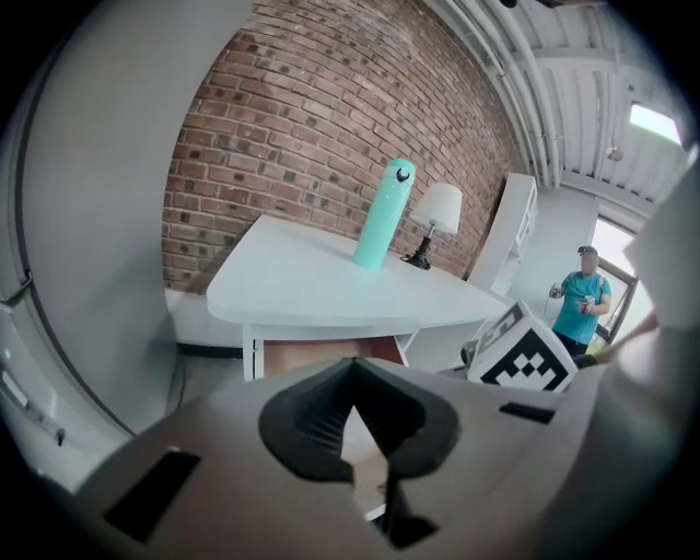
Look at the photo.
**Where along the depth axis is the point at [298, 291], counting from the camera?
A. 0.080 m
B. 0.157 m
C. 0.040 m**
B

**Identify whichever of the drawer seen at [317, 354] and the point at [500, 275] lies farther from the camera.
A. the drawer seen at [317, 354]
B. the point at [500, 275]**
B

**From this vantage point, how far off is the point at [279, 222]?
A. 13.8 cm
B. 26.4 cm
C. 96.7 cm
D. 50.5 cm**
D

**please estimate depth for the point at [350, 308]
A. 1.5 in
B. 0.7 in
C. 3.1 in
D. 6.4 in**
D

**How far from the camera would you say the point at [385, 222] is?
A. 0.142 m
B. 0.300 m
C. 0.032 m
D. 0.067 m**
B

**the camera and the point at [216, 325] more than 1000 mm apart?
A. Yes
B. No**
B

